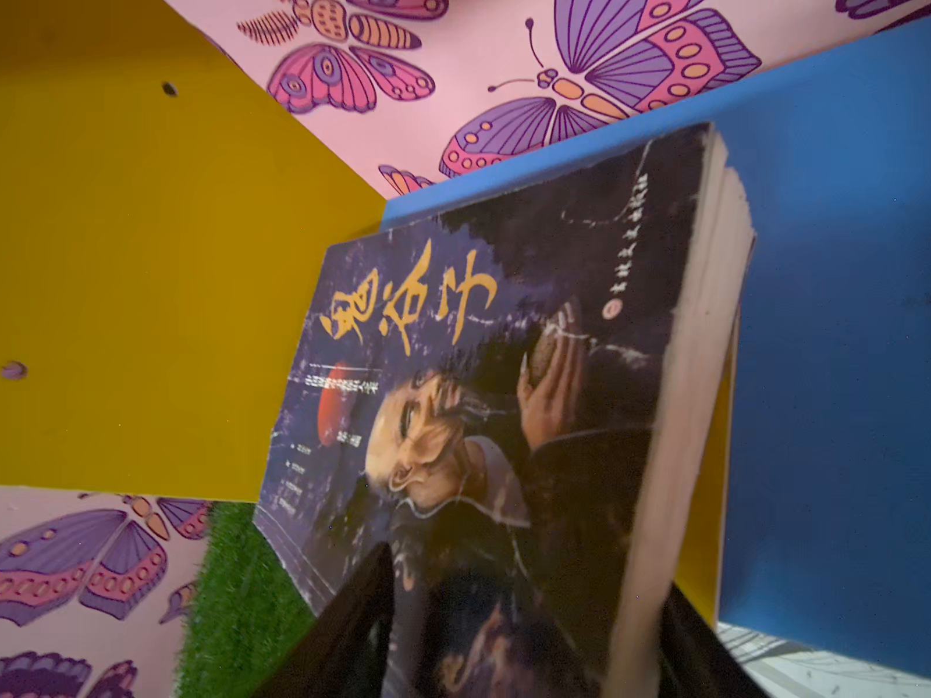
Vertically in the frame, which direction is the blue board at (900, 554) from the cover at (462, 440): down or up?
Down
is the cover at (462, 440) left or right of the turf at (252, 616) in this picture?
Right
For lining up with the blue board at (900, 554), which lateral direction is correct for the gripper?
Right
